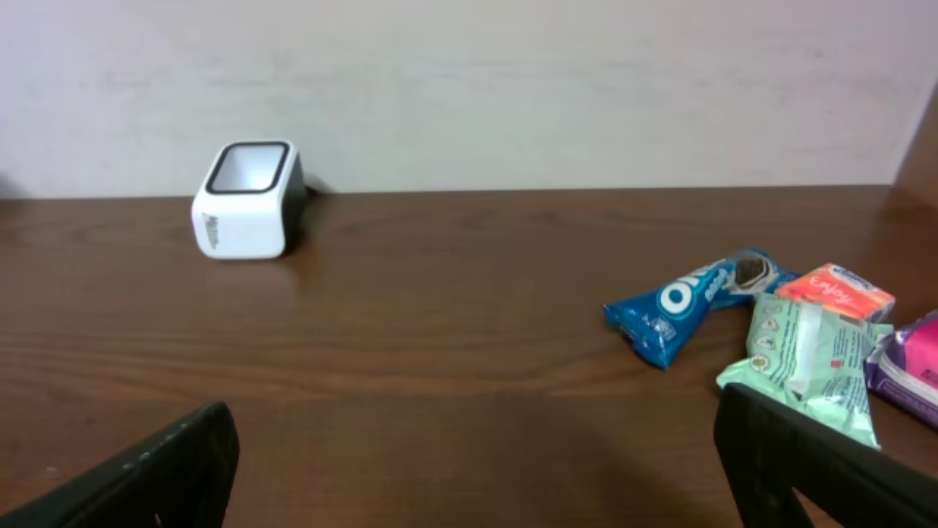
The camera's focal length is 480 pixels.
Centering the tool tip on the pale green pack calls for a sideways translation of 0.220 m to the right.
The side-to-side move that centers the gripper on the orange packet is 0.286 m to the right.
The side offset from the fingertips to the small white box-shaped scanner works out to 0.208 m to the left.
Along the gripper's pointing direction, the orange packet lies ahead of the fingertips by 0.258 m.
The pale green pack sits 0.303 m from the camera.
